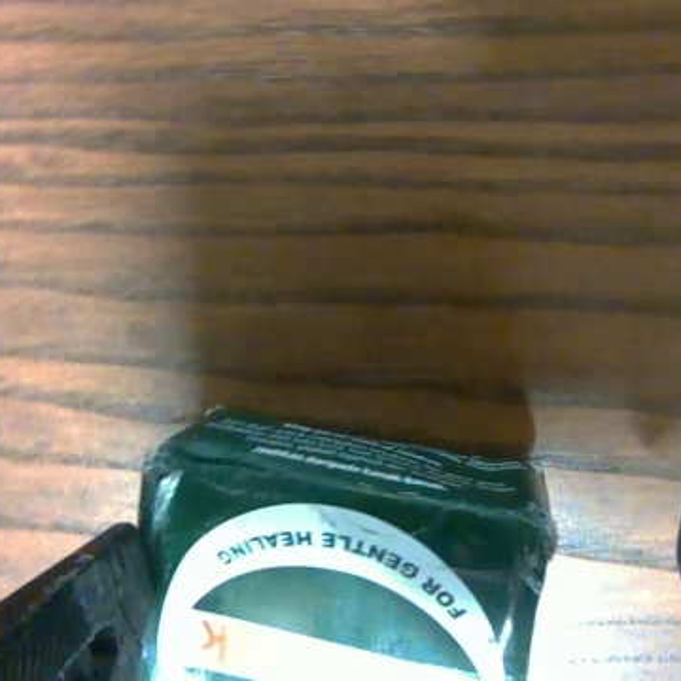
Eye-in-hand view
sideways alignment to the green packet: 0.5 cm left
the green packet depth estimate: 8.1 cm
